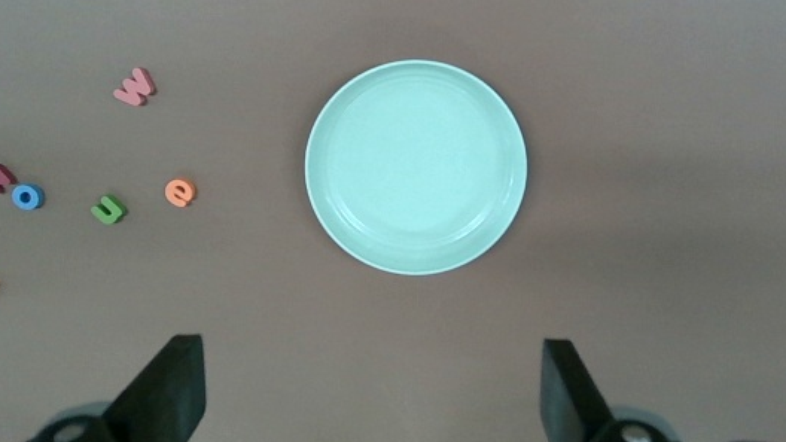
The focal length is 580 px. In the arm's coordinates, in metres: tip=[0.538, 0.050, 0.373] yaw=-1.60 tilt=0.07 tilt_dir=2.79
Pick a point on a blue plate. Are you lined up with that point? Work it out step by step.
Blue plate: at (417, 161)
Going straight down, the gripper lands at: (409, 133)
Gap right in the image ~ 0.007 m
Gap up in the image ~ -0.027 m
Image right, in the arm's axes = (cos(yaw), sin(yaw)) = (cos(-1.60), sin(-1.60)) = (-0.029, -1.000)
Image up, in the arm's axes = (-sin(yaw), cos(yaw)) = (1.000, -0.029)
Move = gap right * image right + gap up * image up = 0.007 * (-0.029, -1.000) + (-0.027) * (1.000, -0.029) = (-0.027, -0.006) m
New position = tip + move = (0.538, 0.050) + (-0.027, -0.006) = (0.511, 0.044) m
Length of the move = sqrt((-0.027)**2 + (-0.006)**2) = 0.028 m
Lined up (within 0.02 m)? 0.028 >= 0.02, so no
